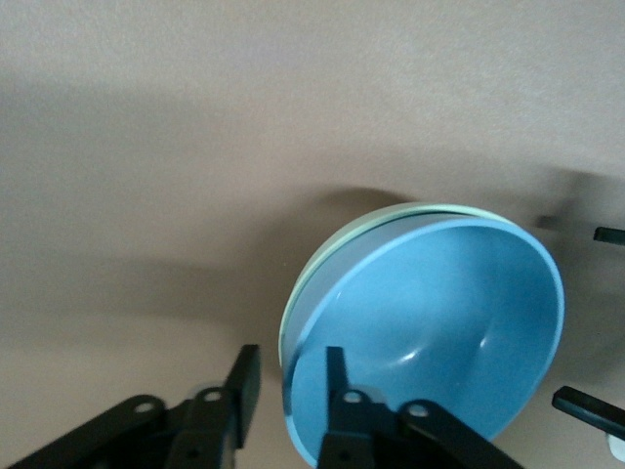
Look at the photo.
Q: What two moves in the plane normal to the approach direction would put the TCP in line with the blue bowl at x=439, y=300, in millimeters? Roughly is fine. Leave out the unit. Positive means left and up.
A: -78, 25
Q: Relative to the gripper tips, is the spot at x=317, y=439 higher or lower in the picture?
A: lower
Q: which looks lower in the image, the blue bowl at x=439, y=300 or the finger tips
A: the finger tips
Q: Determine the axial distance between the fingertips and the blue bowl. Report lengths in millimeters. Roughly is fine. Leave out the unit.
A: 44
